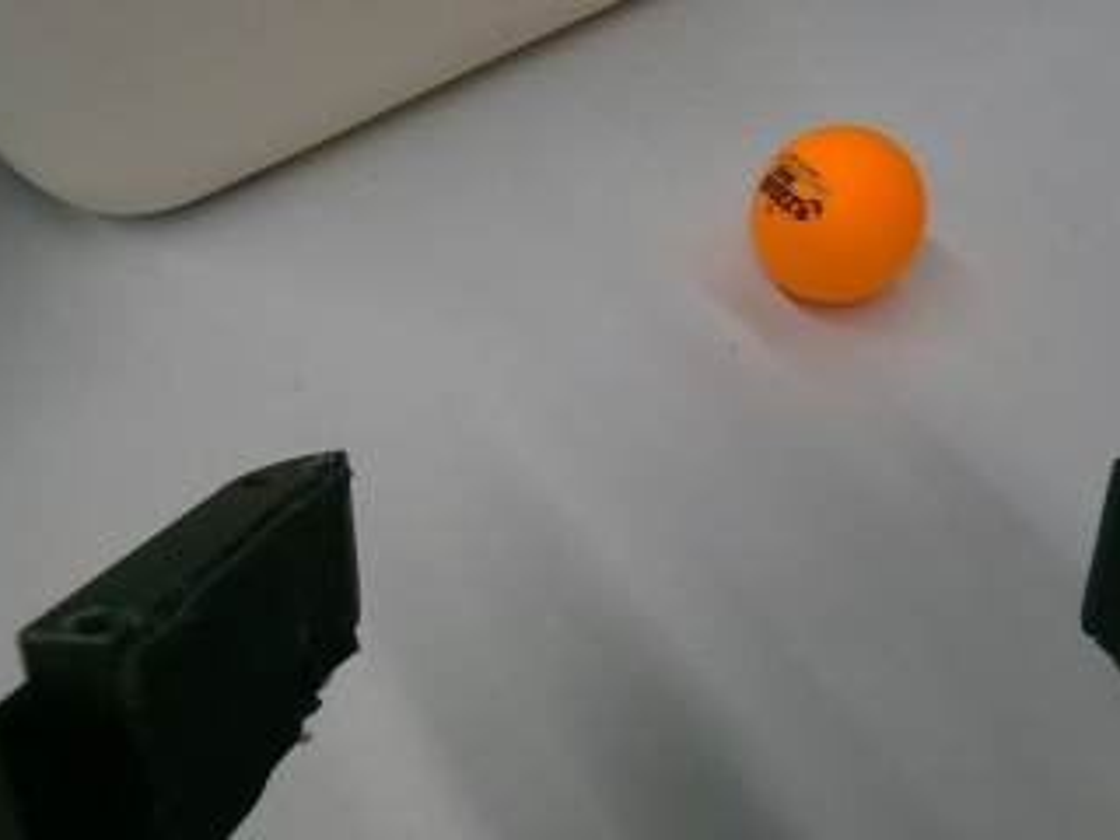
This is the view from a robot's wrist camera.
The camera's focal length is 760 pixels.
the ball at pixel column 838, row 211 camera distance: 0.161 metres
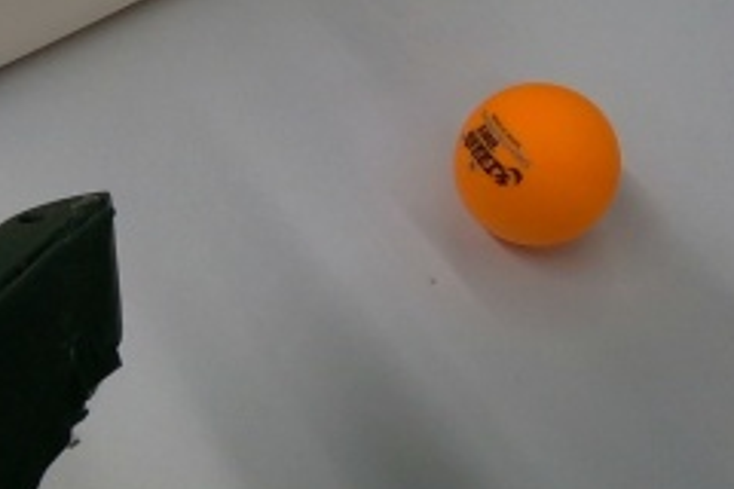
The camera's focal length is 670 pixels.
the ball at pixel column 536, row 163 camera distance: 0.148 metres
